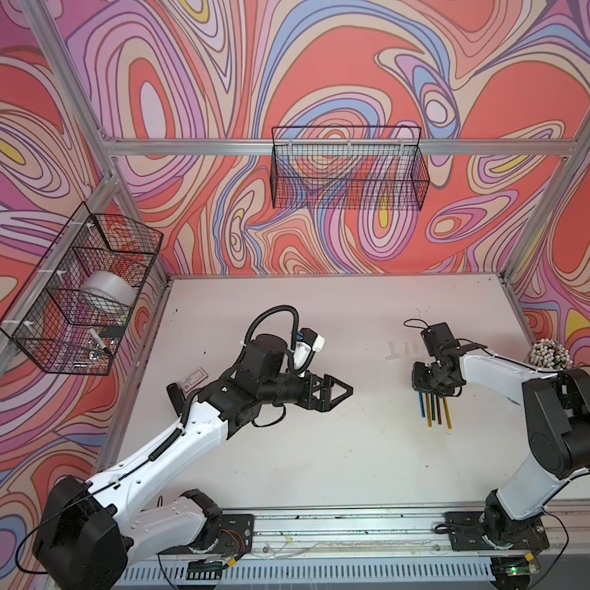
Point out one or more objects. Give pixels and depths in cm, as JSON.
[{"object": "aluminium frame corner post", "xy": [162, 273], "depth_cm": 122.3}, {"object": "silver tape roll", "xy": [113, 294], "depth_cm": 73.9}]
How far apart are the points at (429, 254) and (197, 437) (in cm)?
96.0
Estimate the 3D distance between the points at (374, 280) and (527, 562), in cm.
83.5
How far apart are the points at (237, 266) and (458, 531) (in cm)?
96.3
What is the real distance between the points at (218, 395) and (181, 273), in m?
0.809
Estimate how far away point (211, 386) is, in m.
0.577
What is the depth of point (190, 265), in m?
1.230
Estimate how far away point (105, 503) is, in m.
0.409
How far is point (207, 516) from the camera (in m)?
0.635
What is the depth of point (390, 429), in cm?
89.7
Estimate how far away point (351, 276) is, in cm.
125.8
